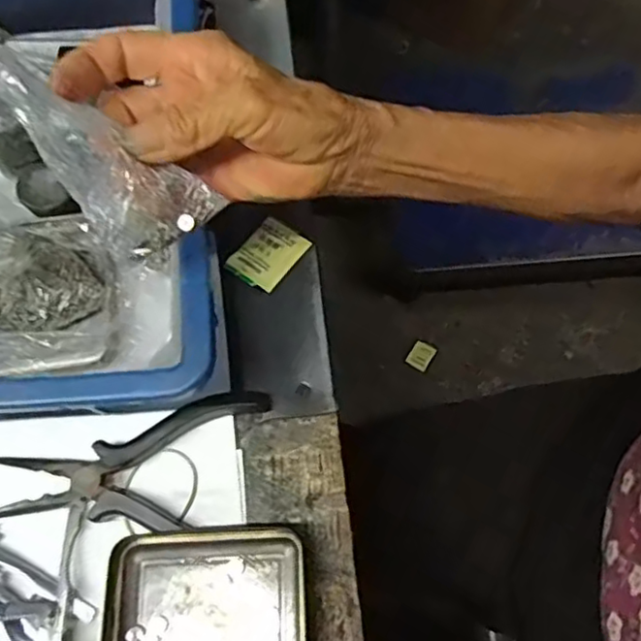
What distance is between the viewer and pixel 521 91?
128.3cm

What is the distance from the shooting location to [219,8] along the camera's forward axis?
48.8cm

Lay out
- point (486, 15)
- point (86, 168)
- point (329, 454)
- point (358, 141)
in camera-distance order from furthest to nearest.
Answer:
point (486, 15) > point (329, 454) > point (358, 141) > point (86, 168)

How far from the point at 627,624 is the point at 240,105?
11.79 inches

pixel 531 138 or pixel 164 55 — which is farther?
pixel 531 138

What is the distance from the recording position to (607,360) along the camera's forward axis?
3.540 ft

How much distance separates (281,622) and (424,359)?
816 mm

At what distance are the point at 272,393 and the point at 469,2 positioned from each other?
1.229m

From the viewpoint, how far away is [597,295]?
1081mm

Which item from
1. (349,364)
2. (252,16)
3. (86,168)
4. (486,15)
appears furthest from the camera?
(486,15)

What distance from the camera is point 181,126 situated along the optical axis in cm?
27.9

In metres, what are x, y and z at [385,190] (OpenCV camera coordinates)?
(0.033, -0.066, 0.329)

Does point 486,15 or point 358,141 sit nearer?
point 358,141

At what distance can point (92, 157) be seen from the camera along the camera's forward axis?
0.271m

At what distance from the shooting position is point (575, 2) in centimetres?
139.2

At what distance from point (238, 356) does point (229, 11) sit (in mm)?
277

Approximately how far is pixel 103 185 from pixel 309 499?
0.625 feet

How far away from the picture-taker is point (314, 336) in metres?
0.376

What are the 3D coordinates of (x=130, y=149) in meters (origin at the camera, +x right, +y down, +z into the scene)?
(-0.081, -0.073, 0.280)

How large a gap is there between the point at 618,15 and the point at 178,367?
1.489 m

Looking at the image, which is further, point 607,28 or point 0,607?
point 607,28

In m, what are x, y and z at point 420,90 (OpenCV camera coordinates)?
(0.188, -0.431, 1.210)

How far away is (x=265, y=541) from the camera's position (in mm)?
325
